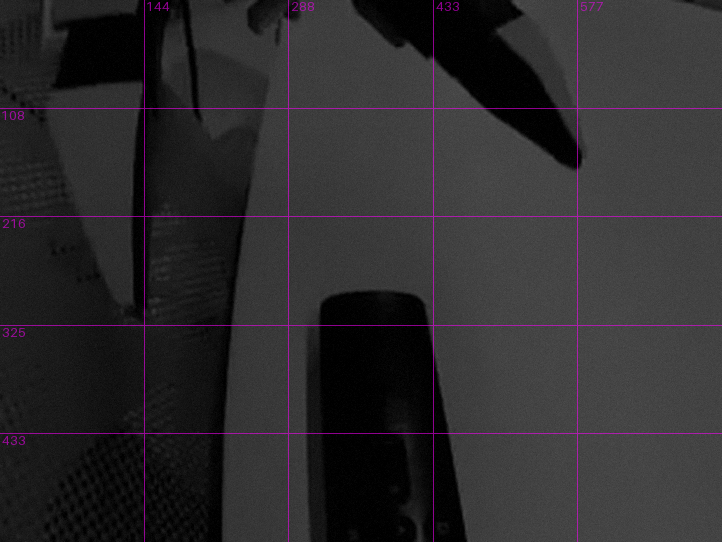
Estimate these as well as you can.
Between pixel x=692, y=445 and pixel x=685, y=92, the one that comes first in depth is pixel x=692, y=445.
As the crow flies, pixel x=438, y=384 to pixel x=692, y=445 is 9.8 cm.
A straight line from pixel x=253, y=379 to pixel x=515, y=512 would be 10.5 cm long.
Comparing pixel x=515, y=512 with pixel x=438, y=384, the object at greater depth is pixel x=438, y=384.
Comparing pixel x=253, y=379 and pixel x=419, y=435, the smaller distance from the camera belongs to pixel x=419, y=435.
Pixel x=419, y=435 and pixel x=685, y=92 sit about 37.9 cm from each other.
